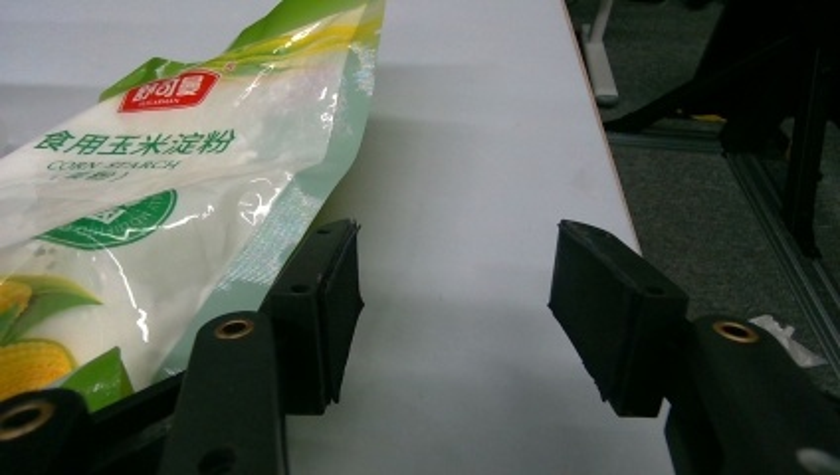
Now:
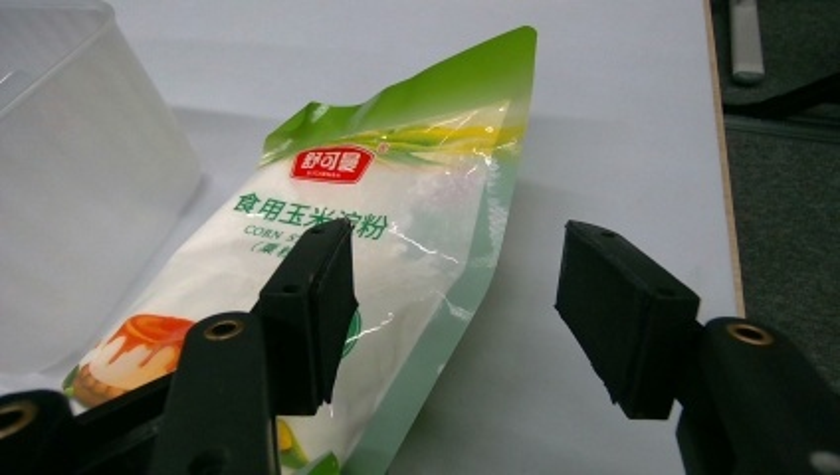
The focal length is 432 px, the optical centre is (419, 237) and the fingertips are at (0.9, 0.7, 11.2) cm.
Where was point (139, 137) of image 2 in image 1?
out of view
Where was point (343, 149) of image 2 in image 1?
[184, 75]
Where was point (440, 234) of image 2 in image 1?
[295, 132]
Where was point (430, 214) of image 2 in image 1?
[283, 116]
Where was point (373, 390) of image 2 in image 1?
[197, 282]
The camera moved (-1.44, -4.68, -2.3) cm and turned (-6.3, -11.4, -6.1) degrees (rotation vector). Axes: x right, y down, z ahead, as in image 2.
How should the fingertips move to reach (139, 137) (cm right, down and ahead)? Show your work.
Same point in image 1: out of view, so can't triangulate
Depth by eye ≈ 19.0 cm
Right of the camera = (x − centre x) × depth ÷ focal length = (139 − 419) × 19.0 ÷ 432 = -12.3 cm
Down from the camera = (y − centre y) × depth ÷ focal length = (137 − 237) × 19.0 ÷ 432 = -4.4 cm
From the fingertips = (right, down, depth) − fingertips = (-12.3, -4.4, 19.0) − (0.9, 0.7, 11.2) = (-13.2, -5.1, 7.8) cm
Would the fingertips close on that exact spot? no
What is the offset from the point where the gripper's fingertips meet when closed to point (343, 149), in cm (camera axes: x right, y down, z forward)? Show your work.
Same point in image 1: (184, 75)
Lens distortion: small
Corrected for the turn = (184, 75) rotated by (6.3, 11.4, 6.1) degrees = (297, 15)
Disparity in y = 15 − 149 = -134 px
Pixels from centre = 15 − 237 = -222 px
Depth = (focal length × move down − pixels from centre × move ahead) ÷ disparity = (432 × (-4.68) − (-222) × (-2.3)) ÷ (-134) = (-2021.76 − 510.6) ÷ (-134) = -2532.36 ÷ (-134) = 18.9 cm
Right of the camera = (x − centre x) × depth ÷ focal length = (343 − 419) × 18.9 ÷ 432 = -3.3 cm
Down from the camera = (y − centre y) × depth ÷ focal length = (149 − 237) × 18.9 ÷ 432 = -3.8 cm
From the fingertips = (right, down, depth) − fingertips = (-3.3, -3.8, 18.9) − (0.9, 0.7, 11.2) = (-4.2, -4.5, 7.7) cm
Would the fingertips close on that exact spot? no
